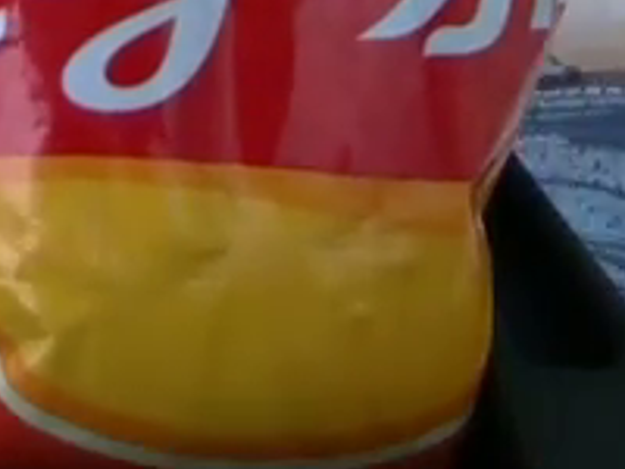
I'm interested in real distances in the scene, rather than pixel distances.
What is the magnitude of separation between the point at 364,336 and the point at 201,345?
0.037ft

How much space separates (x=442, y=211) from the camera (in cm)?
7.5

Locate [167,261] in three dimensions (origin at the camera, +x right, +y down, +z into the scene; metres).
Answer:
(-0.010, 0.002, 0.068)

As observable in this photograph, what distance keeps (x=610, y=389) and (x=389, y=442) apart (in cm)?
1.9

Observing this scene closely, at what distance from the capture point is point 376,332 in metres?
0.075

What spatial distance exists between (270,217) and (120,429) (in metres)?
0.018

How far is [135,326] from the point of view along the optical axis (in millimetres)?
69

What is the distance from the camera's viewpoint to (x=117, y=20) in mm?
63

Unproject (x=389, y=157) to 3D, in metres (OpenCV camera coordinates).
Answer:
(0.005, -0.005, 0.072)

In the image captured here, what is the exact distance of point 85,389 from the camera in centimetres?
7.0

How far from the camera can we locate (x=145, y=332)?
70 millimetres

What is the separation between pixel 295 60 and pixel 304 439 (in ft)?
0.089

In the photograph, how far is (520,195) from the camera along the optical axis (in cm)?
10.3

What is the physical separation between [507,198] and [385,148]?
0.034 meters

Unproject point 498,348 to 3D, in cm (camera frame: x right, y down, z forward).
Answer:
(1.4, 0.9, 8.8)

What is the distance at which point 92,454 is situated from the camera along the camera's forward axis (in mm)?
73

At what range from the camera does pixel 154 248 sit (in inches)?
2.67
